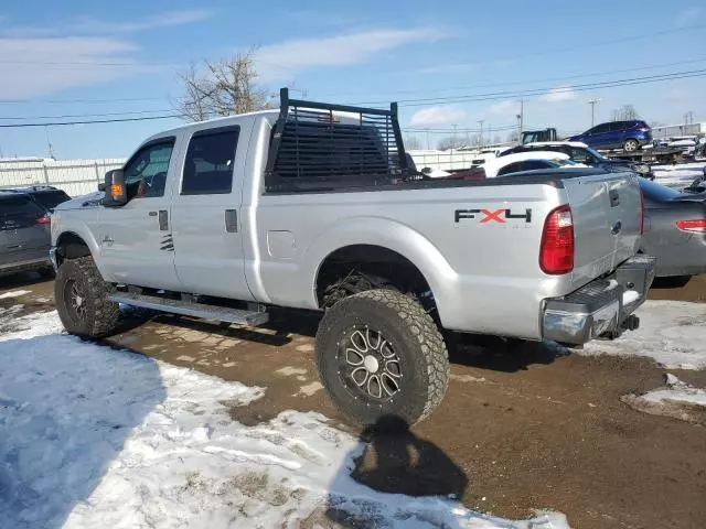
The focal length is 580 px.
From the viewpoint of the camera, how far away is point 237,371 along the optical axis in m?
5.16

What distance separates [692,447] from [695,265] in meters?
3.76

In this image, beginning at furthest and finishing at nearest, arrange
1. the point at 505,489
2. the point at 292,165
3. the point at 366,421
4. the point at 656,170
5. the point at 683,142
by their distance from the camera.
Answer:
1. the point at 683,142
2. the point at 656,170
3. the point at 292,165
4. the point at 366,421
5. the point at 505,489

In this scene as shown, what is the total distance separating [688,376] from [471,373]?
1623 millimetres

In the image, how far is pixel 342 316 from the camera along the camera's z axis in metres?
3.90

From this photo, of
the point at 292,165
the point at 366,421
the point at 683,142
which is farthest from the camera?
the point at 683,142

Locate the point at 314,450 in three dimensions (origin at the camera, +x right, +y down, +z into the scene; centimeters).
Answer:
(-24, 116, 362)

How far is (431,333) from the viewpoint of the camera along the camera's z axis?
11.8 feet

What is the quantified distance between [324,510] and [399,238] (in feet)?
5.28

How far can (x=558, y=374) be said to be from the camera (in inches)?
184

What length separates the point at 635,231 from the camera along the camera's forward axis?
4.27 meters

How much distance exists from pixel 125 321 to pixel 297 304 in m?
3.69

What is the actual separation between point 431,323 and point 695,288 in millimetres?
5041

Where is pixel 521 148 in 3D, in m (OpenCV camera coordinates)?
(6.00, -4.15, 20.77)

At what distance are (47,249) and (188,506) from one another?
8.82 metres

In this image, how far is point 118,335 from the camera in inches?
260

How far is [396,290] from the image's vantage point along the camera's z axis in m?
4.13

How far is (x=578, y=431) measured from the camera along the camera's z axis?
371 cm

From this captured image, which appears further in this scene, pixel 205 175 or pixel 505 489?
pixel 205 175

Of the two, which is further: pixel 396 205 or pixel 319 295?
pixel 319 295

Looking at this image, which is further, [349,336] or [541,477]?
[349,336]

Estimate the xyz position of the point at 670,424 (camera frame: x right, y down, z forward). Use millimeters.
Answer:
(2016, 1020, 3701)

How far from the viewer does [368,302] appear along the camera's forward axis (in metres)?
3.76
